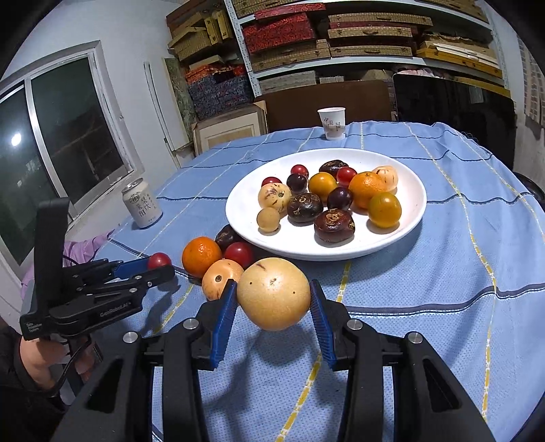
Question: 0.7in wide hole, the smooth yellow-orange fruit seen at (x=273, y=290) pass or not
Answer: no

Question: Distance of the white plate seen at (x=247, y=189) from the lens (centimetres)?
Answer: 30.4cm

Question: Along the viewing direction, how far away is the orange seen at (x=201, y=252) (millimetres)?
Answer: 206mm

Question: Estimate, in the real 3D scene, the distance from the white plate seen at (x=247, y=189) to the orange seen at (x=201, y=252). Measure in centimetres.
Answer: 13.4cm

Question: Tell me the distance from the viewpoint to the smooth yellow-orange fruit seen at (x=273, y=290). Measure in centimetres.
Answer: 10.5cm

